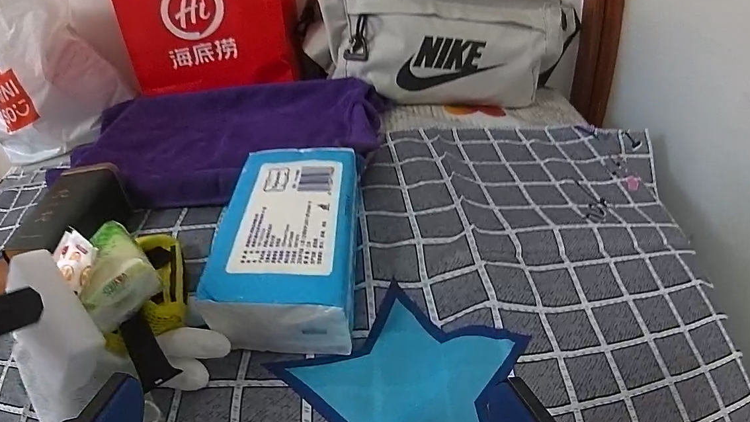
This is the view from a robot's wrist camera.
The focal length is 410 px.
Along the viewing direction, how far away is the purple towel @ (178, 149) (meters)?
roughly 0.465 m
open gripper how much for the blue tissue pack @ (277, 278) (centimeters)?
roughly 9.1 cm
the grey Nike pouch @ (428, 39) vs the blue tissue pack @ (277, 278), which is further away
the grey Nike pouch
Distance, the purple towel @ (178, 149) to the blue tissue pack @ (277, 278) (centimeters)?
roughly 30.8 cm
